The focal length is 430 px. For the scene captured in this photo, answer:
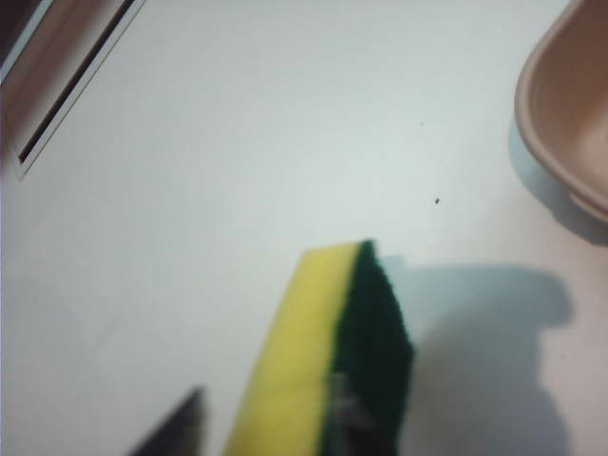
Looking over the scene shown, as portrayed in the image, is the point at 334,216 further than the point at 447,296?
Yes

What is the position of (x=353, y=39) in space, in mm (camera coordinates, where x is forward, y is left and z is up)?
(255, -26, 113)

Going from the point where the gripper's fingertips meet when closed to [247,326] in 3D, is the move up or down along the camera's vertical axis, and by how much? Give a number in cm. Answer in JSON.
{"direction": "up", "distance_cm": 2.7}

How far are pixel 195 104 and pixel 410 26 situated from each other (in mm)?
161

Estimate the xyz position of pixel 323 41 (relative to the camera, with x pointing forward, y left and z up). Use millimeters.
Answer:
(266, -8, 116)

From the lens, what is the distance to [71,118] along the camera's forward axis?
1.310 feet

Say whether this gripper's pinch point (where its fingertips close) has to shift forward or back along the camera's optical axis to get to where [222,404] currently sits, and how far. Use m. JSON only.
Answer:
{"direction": "forward", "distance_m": 0.038}

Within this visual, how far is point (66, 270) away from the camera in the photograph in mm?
362

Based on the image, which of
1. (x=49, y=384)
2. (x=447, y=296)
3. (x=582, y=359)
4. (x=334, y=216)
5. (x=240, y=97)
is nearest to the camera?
(x=582, y=359)

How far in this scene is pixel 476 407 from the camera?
0.188 metres

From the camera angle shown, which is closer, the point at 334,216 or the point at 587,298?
the point at 587,298

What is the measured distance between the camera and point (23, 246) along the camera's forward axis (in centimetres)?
40.3

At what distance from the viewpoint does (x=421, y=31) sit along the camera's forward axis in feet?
0.769

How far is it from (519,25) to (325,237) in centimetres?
14.3

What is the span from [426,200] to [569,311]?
3.11 inches

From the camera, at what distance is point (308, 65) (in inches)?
10.60

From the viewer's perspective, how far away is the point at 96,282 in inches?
13.30

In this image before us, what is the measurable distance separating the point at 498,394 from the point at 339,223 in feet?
0.367

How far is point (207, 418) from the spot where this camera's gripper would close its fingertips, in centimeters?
6.9

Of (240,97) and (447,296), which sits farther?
(240,97)

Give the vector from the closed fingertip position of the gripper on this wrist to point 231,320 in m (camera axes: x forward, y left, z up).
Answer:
(0.045, 0.030, 0.029)

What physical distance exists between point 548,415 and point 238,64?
0.887 feet

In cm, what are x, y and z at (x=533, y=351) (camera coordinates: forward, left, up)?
(18.4, -9.5, -5.2)

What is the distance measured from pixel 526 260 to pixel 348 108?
126mm

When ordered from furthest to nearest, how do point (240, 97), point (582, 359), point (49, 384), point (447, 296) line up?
point (49, 384) → point (240, 97) → point (447, 296) → point (582, 359)

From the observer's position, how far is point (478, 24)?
0.721 feet

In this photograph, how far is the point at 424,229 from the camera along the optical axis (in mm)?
217
